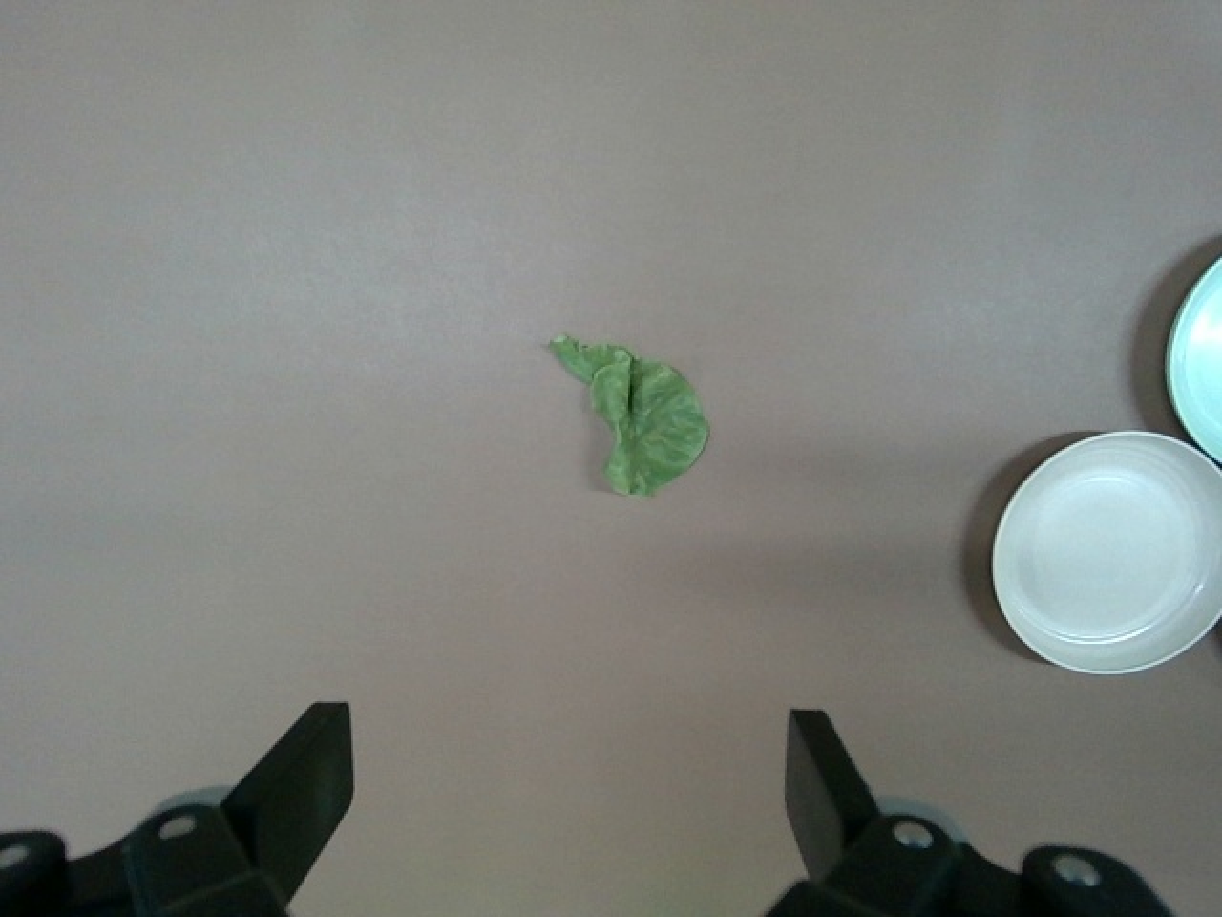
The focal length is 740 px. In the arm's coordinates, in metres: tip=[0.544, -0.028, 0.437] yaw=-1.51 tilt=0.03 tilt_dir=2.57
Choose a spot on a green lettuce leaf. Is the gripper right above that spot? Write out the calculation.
Green lettuce leaf: pixel (646, 402)
Going straight down, the gripper lands at: (614, 484)
Offset right in the image ≈ 0.026 m
Offset up in the image ≈ 0.065 m
Image right, in the arm's axes = (cos(yaw), sin(yaw)) = (cos(-1.51), sin(-1.51)) = (0.061, -0.998)
Image up, in the arm's axes = (-sin(yaw), cos(yaw)) = (0.998, 0.061)
Move = offset right · image right + offset up · image up = 0.026 · (0.061, -0.998) + 0.065 · (0.998, 0.061) = (0.066, -0.022) m
Goal = tip + move = (0.544, -0.028) + (0.066, -0.022) = (0.610, -0.050) m
Length of the move = √(0.066² + (-0.022)²) = 0.070 m
Lined up (within 0.02 m)? 0.070 ≥ 0.02, so no
